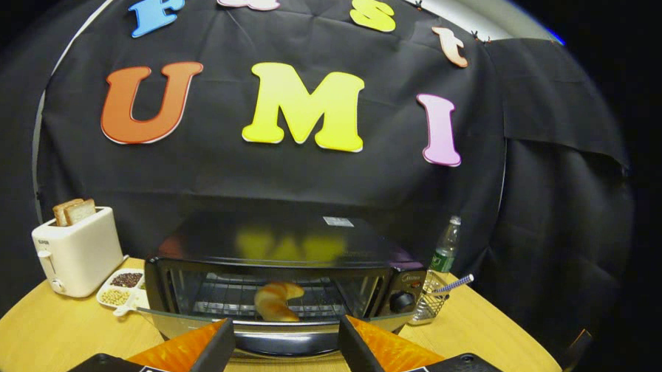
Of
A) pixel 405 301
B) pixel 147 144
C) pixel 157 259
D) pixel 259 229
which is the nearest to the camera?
pixel 157 259

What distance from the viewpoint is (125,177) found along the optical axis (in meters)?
0.444

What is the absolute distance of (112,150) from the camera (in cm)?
42.2

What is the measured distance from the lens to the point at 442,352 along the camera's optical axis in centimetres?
26.8

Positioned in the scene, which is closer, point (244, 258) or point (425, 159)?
point (244, 258)

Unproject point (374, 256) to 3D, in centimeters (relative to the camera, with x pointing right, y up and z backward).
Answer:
(5.3, -9.1, -26.0)

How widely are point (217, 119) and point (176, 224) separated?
1.087 feet

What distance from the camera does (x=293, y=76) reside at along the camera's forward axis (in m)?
0.606

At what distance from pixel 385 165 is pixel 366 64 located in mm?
387

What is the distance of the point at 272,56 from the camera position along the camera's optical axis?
0.580 meters

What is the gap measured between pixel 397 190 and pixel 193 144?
588 millimetres

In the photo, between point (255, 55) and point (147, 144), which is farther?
point (255, 55)

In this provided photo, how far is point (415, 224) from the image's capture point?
721 mm

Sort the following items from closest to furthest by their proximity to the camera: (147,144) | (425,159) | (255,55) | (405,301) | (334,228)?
(405,301)
(334,228)
(147,144)
(255,55)
(425,159)

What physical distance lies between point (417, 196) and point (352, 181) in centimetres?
22.4

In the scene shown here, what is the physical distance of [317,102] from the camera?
24.87 inches

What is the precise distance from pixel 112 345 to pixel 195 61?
0.770m

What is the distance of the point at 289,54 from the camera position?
1.950 feet

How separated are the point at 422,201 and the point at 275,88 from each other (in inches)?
22.74

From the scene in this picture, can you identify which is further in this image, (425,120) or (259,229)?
(425,120)

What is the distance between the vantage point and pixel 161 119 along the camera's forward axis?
1.587ft

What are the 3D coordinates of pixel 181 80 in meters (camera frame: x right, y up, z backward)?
(-0.385, 0.359, -0.497)

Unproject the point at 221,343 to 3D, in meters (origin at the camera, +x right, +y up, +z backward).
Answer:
(-0.058, -0.097, -0.091)
